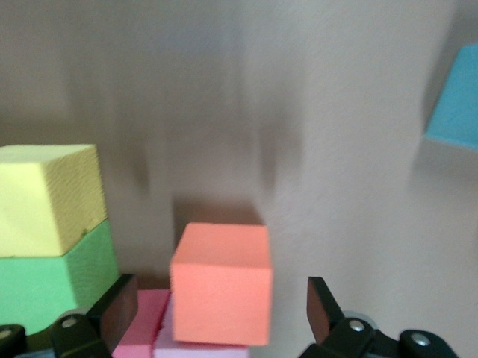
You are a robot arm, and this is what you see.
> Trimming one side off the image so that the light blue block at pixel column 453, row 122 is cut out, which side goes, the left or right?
right
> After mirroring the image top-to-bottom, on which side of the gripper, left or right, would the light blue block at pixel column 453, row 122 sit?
right
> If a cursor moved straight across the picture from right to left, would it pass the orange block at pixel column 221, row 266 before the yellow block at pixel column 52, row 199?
yes
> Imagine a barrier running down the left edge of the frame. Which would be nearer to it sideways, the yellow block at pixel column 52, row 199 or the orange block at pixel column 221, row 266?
the yellow block
